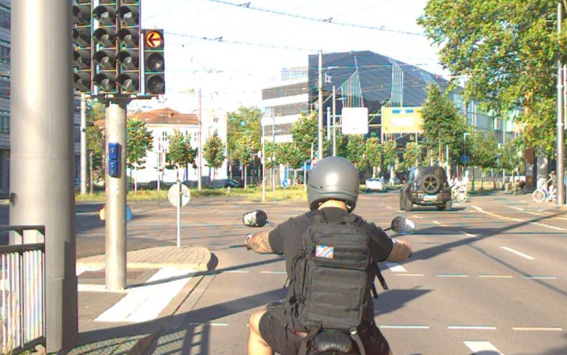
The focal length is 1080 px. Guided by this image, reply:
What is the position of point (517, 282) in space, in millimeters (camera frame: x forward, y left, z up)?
(15888, -3463, -1475)

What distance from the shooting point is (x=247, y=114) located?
245 feet

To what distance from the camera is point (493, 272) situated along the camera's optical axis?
1750 cm

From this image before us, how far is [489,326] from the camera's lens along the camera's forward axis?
11058mm

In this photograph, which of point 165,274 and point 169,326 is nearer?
point 169,326

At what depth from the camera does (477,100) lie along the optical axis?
227ft

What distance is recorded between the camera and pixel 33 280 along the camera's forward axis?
815 cm

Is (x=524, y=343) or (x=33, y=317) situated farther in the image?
(x=524, y=343)

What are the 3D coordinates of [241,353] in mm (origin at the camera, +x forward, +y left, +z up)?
(9409, 370, -1452)

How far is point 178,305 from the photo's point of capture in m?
12.4

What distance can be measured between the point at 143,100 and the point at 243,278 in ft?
10.5

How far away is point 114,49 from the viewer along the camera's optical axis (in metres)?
13.9

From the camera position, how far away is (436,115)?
7447 cm

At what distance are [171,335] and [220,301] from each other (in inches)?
105

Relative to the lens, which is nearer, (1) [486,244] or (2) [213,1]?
(1) [486,244]

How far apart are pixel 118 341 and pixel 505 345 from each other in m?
3.52

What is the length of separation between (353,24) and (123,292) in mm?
21079

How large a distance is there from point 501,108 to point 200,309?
60.4m

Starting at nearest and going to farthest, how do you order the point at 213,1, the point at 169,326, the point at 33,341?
the point at 33,341, the point at 169,326, the point at 213,1

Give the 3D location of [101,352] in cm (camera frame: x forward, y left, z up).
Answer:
(847, 142, -130)

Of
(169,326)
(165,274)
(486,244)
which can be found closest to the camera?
(169,326)

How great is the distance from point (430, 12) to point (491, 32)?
4003 mm

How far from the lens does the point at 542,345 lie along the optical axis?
983 centimetres
